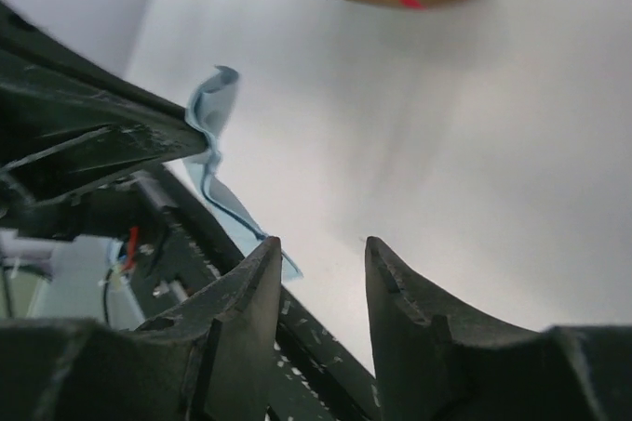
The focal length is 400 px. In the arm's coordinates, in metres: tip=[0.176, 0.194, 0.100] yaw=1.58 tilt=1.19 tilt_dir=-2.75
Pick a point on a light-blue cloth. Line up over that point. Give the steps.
Light-blue cloth: pixel (209, 107)
Spot straight below the gripper: (454, 248)
Gap right in the picture ~ -0.040 m
Gap up in the picture ~ 0.057 m
Picture right, in the arm's axes = (cos(yaw), sin(yaw)) = (cos(1.58), sin(1.58)) = (-0.009, 1.000)
Picture up, in the arm's axes = (-sin(yaw), cos(yaw)) = (-1.000, -0.009)
Move = gap right * picture right + gap up * picture up = -0.040 * (-0.009, 1.000) + 0.057 * (-1.000, -0.009) = (-0.057, -0.041) m
New position = tip + move = (0.176, 0.194) + (-0.057, -0.041) = (0.119, 0.153) m
Length of the move = sqrt((-0.057)**2 + (-0.041)**2) = 0.070 m
Already lined up (within 0.02 m)? 0.070 >= 0.02, so no
